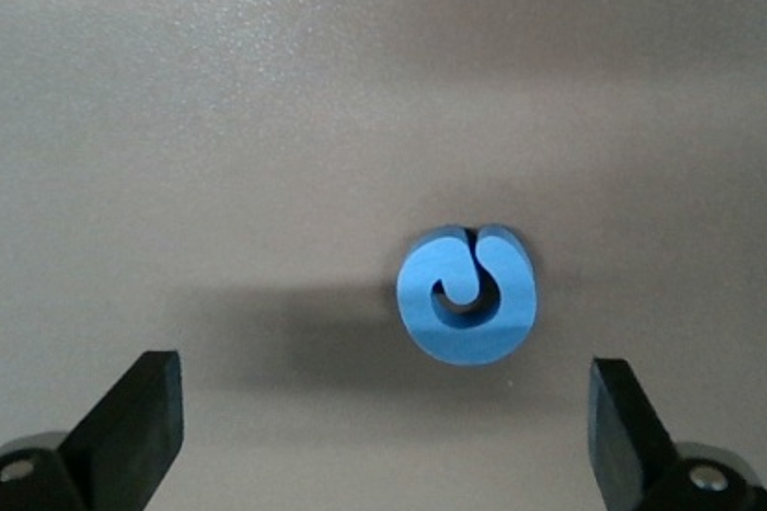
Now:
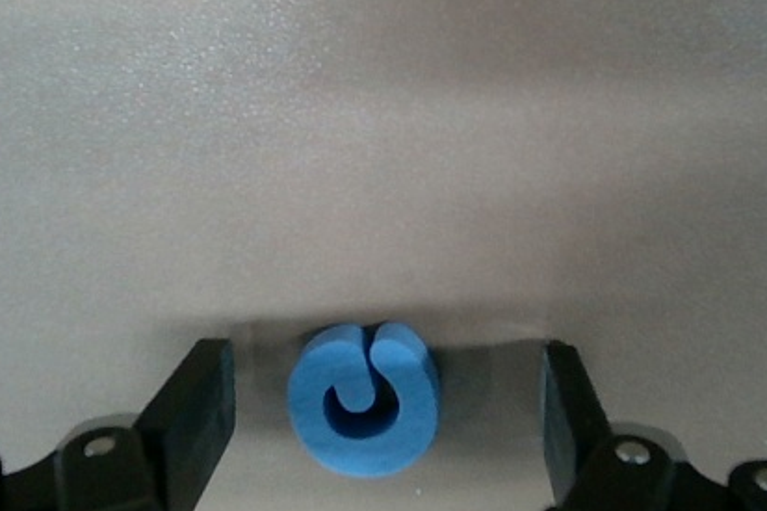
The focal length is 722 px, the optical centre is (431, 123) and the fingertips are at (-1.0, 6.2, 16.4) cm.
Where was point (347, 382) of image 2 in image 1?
[453, 275]
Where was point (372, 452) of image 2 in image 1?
[474, 342]
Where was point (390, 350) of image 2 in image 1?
[494, 246]
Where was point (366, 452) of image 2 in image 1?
[469, 342]
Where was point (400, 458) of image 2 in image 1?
[500, 347]
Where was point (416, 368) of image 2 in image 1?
[518, 262]
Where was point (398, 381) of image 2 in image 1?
[500, 275]
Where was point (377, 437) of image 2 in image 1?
[480, 328]
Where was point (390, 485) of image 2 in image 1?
[485, 382]
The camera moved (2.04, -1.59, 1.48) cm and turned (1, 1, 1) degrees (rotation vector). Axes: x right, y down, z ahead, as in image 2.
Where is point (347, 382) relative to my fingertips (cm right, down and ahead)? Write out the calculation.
Same point in image 1: (453, 275)
Lens distortion: small
Corrected for the turn = (453, 275) rotated by (-1, -1, -1) degrees = (443, 288)
Shift in x = 443 − 347 = 96 px
Pixels from centre = 443 − 431 = 12 px
Depth = (focal length × move right − pixels from centre × move ahead) / shift = (722 × 2.04 − 12 × 1.48) / 96 = (1472.88 − 17.76) / 96 = 1455.12 / 96 = 15.2 cm
Right of the camera = (x − centre x) × depth / focal length = (347 − 431) × 15.2 / 722 = -1.8 cm
Down from the camera = (y − centre y) × depth / focal length = (382 − 123) × 15.2 / 722 = 5.5 cm
Offset = (right, down, depth) − fingertips = (-1.8, 5.5, 15.2) − (-1.0, 6.2, 16.4) = (-0.8, -0.7, -1.2) cm
Would the fingertips close on that exact spot? yes
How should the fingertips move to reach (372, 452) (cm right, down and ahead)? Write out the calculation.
Same point in image 1: (474, 342)
Lens distortion: small
Corrected for the turn = (474, 342) rotated by (-1, -1, -1) degrees = (466, 355)
Shift in y = 355 − 452 = -97 px
Pixels from centre = 355 − 123 = 232 px
Depth = (focal length × move down − pixels from centre × move ahead) / shift = (722 × (-1.59) − 232 × 1.48) / (-97) = (-1147.98 − 343.36) / (-97) = -1491.34 / (-97) = 15.4 cm
Right of the camera = (x − centre x) × depth / focal length = (372 − 431) × 15.4 / 722 = -1.3 cm
Down from the camera = (y − centre y) × depth / focal length = (452 − 123) × 15.4 / 722 = 7.0 cm
Offset = (right, down, depth) − fingertips = (-1.3, 7.0, 15.4) − (-1.0, 6.2, 16.4) = (-0.3, 0.8, -1.0) cm
Would the fingertips close on that exact spot? yes
